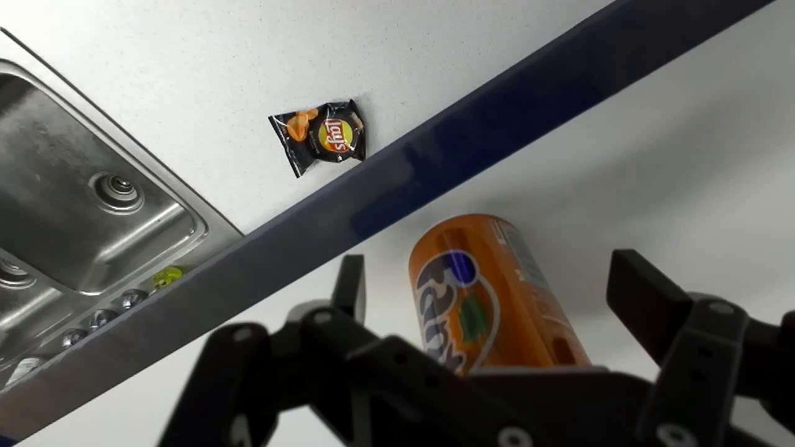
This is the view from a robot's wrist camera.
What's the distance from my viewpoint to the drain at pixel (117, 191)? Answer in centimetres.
The drain at pixel (117, 191) sits about 94.7 centimetres away.
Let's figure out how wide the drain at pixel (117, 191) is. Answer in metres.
I'd put it at 0.090 metres.
